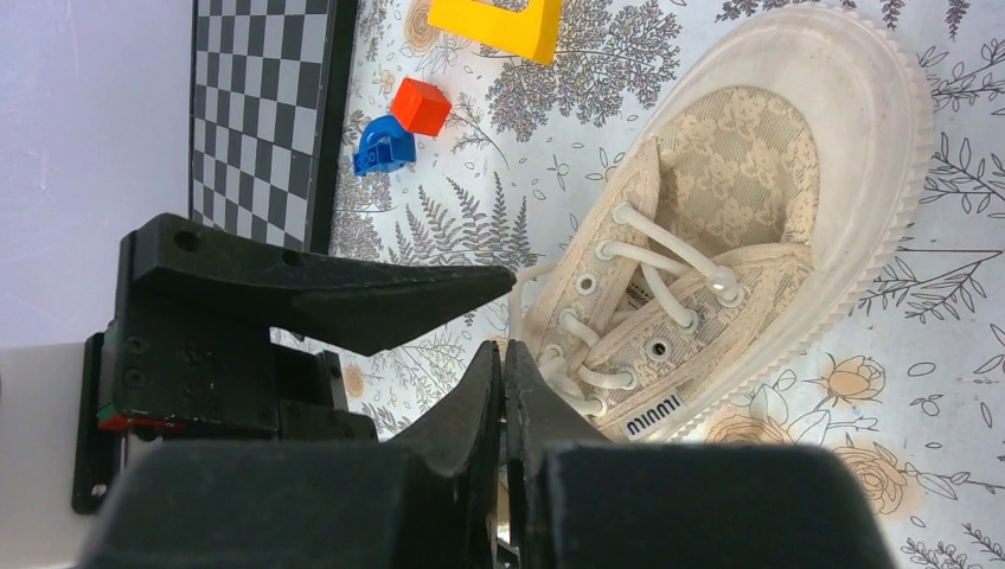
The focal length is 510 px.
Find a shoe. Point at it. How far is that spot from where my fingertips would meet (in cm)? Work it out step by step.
Where the fingertips would meet: pixel (504, 353), depth ≈ 14.9 cm
Shoe: pixel (703, 275), depth ≈ 17.5 cm
Forward = object depth − fingertip depth = 17.5 − 14.9 = 2.6 cm
Right of the fingertips ≈ 6.8 cm
Down from the fingertips ≈ -2.3 cm
Straight-line distance = √(forward² + right² + down²) = √(2.6² + 6.8² + (-2.3)²) = 7.6 cm
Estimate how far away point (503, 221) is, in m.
0.311
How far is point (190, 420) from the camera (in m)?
0.141
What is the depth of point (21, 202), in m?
0.536
